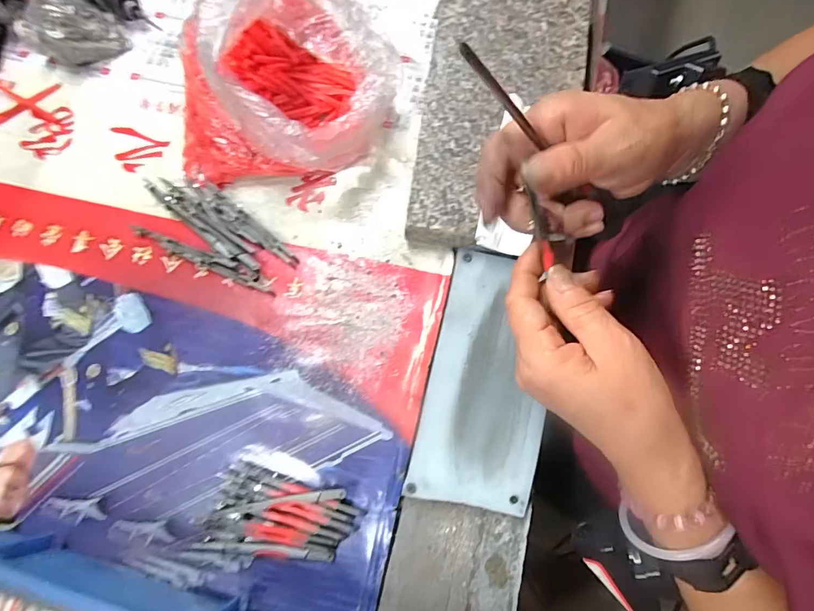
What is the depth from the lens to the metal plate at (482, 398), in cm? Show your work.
Opposite edges: (513, 259), (458, 504)
Actual size across the view ≈ 19.5 cm
Size in pixels = √((513 − 458)² + (504 − 259)²) = 251 px
Focal length ≈ 420 px
Depth = focal length × actual size / size in pixels = 420 × 19.5 / 251 = 32.6 cm
